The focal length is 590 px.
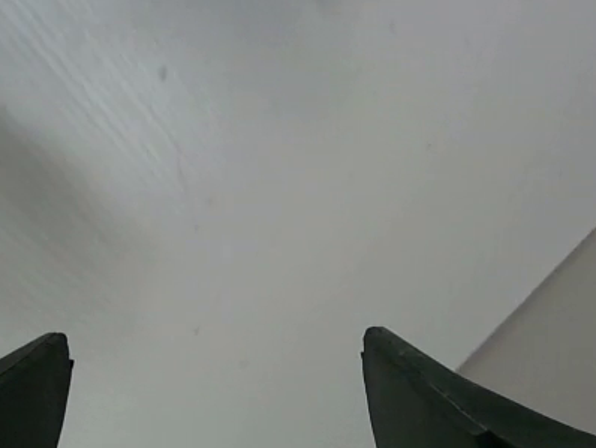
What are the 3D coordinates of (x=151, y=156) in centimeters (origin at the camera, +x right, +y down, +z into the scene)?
(-6.2, -2.8, 24.9)

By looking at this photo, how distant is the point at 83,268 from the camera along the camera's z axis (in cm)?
24.6

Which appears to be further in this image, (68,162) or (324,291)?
(324,291)

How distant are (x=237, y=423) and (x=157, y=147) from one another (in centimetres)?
16.2

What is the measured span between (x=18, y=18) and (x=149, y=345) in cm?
15.1

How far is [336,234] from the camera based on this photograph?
316 mm

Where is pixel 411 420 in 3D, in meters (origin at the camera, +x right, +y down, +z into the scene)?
(0.021, 0.036, 0.110)

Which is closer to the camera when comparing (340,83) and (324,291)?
(340,83)

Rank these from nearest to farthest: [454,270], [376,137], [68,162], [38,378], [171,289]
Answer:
[38,378]
[68,162]
[171,289]
[376,137]
[454,270]

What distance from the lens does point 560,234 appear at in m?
0.423

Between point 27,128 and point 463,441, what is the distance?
0.196m

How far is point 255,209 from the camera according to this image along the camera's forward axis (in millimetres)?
284

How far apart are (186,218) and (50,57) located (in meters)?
0.088

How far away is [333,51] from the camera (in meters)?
0.281

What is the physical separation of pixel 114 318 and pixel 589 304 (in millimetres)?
316

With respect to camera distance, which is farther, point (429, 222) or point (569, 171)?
point (569, 171)

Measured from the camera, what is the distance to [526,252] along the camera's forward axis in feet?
1.343

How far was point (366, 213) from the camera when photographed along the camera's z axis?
1.057 feet

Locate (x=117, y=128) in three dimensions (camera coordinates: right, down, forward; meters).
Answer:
(-0.073, -0.039, 0.237)

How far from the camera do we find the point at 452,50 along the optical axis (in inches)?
12.59

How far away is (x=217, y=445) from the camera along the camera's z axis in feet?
1.043

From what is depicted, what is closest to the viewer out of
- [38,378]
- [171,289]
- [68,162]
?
[38,378]

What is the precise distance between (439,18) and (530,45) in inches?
2.81
